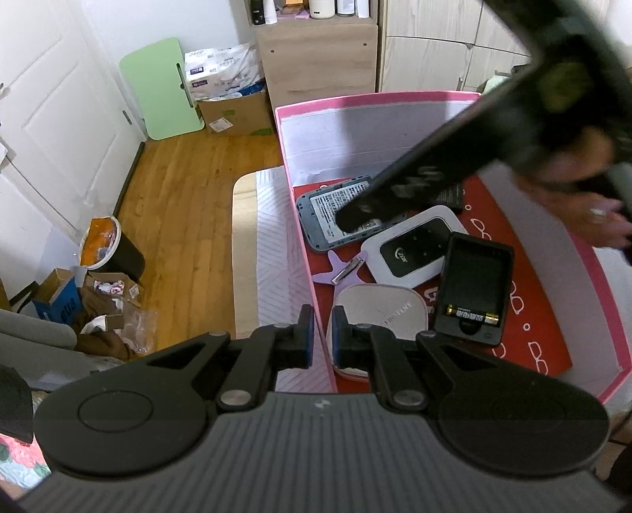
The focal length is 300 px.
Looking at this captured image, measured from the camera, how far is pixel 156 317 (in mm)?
1001

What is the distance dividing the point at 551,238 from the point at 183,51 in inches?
64.64

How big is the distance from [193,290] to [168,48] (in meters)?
1.183

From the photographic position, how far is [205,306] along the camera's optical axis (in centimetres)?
101.4

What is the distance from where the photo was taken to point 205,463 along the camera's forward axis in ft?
0.122

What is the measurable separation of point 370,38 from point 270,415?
1202 millimetres

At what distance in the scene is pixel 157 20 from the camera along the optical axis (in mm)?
956

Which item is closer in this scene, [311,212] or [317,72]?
[311,212]

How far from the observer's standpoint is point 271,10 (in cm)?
85.1

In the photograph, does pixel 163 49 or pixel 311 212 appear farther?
pixel 163 49

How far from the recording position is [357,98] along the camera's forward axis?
23.4cm

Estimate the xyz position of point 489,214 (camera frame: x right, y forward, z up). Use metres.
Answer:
(0.172, 0.264, 0.029)

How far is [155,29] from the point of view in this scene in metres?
0.997

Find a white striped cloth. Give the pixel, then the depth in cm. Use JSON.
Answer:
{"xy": [272, 244], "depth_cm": 28.3}

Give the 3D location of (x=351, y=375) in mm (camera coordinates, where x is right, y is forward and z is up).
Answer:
(22, 197, -95)

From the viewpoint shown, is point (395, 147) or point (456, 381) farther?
point (395, 147)

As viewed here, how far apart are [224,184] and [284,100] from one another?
0.470 metres

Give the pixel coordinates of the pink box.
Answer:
[303,252]

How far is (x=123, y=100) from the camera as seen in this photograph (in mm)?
1254
